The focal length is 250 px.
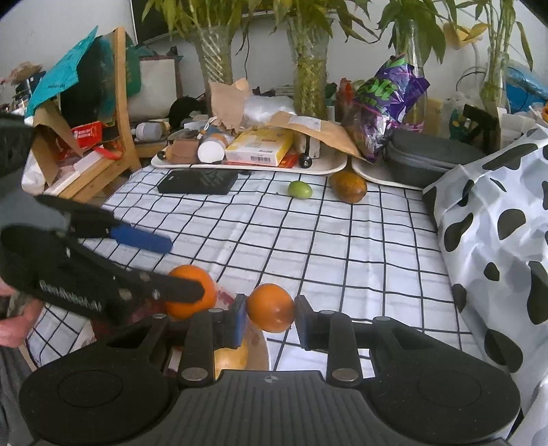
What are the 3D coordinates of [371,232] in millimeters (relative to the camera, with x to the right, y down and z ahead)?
(135, -9, 328)

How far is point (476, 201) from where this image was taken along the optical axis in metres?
0.255

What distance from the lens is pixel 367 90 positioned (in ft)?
1.261

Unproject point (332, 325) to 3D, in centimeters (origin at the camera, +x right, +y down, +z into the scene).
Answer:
(2.2, 3.1, 8.6)

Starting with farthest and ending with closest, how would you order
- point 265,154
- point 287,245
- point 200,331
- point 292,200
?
point 265,154 > point 292,200 > point 287,245 > point 200,331

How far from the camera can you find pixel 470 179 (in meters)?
0.268

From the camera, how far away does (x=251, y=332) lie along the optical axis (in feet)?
0.685

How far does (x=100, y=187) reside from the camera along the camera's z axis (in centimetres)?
73.2

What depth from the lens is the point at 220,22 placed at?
43.8 centimetres

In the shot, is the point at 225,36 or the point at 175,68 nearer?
the point at 225,36

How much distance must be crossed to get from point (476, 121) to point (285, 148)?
417 millimetres

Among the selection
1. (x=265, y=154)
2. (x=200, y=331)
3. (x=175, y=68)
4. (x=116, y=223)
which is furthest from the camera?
(x=175, y=68)

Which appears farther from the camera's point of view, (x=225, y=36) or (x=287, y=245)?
(x=225, y=36)

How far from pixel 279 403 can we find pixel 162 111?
3.698 feet

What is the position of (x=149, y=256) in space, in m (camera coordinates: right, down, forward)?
(-0.169, 0.024, 0.327)

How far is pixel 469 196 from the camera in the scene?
267 mm

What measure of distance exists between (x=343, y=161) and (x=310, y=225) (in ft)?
0.604

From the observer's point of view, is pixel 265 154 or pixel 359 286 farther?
pixel 265 154

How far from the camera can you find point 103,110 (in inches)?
28.69

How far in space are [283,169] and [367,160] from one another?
0.154m

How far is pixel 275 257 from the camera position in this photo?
0.311 meters

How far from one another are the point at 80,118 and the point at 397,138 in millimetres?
1087

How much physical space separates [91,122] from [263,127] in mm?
745
